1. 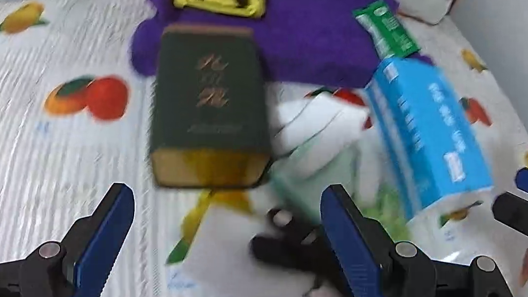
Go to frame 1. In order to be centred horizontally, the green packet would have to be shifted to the left.
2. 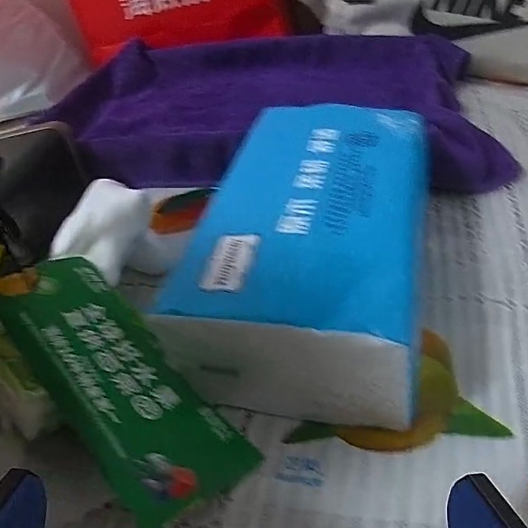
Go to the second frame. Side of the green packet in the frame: left.
